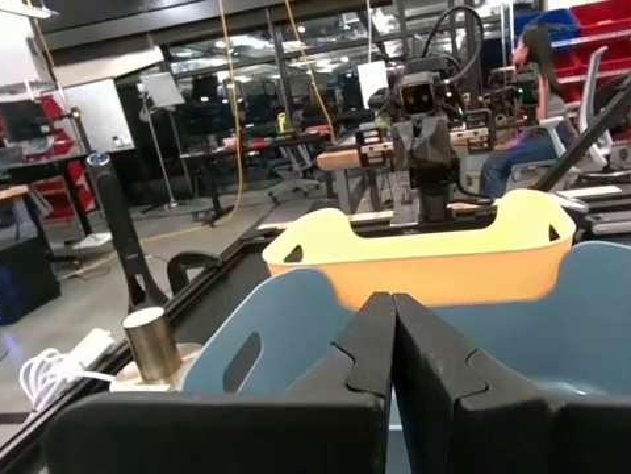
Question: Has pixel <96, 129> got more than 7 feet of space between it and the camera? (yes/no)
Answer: Yes.

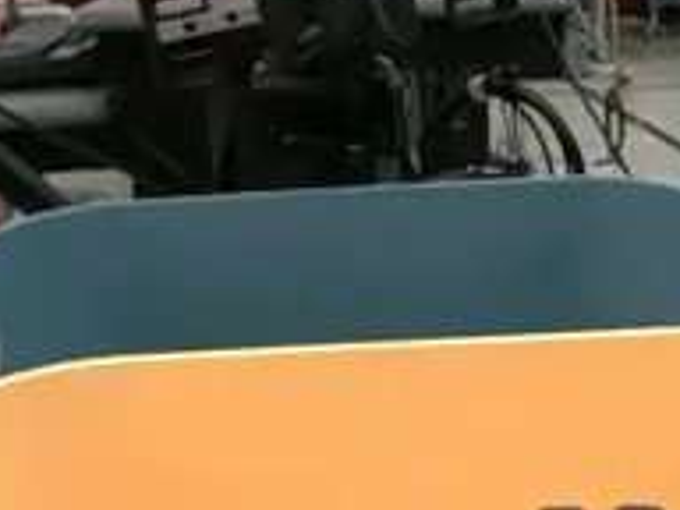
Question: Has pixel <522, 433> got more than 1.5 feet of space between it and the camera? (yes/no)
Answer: No.

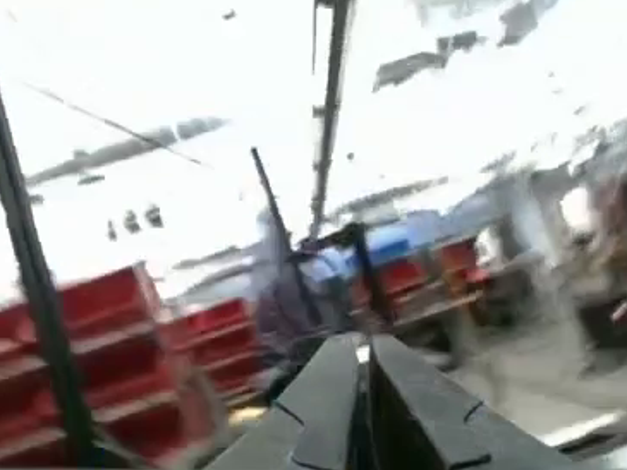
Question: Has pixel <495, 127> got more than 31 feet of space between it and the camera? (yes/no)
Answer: No.

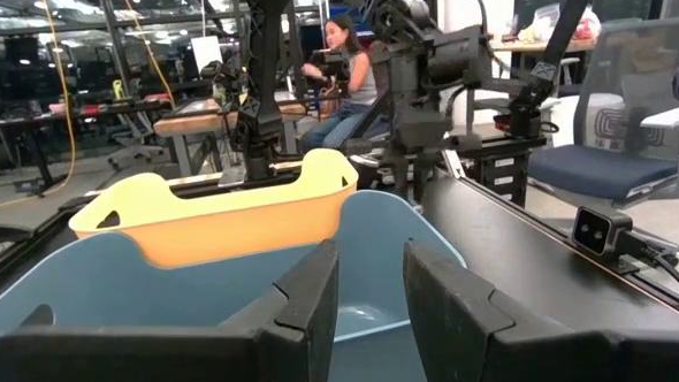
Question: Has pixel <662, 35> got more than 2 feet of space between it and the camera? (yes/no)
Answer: Yes.

